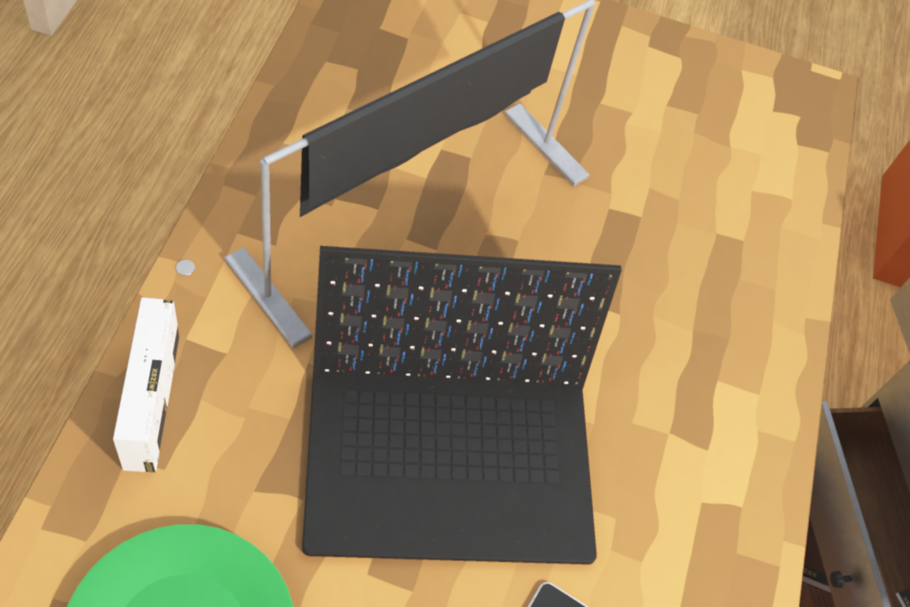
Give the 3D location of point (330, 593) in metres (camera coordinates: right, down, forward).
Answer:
(-0.139, 0.324, 1.199)

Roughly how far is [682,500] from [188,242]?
0.717 meters

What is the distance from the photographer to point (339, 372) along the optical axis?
1.323m

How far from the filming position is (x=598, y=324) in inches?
50.54

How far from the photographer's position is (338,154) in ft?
3.991

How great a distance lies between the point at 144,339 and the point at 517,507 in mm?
478

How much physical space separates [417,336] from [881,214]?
1536 mm

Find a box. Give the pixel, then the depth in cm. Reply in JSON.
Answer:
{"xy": [147, 386], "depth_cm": 120.3}

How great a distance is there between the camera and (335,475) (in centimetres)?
126.0

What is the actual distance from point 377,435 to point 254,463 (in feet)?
0.492

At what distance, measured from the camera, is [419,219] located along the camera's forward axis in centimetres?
148.6

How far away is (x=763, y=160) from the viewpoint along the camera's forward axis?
1.633 metres

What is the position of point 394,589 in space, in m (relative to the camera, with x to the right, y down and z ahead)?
(-0.069, 0.324, 1.211)

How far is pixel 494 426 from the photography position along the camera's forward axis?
1321 millimetres

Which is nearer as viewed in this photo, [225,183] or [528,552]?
[528,552]

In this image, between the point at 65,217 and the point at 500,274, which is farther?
the point at 65,217

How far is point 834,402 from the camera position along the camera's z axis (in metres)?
2.164

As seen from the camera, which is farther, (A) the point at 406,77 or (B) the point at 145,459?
(A) the point at 406,77

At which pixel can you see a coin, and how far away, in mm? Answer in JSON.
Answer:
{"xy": [185, 267], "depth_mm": 1392}
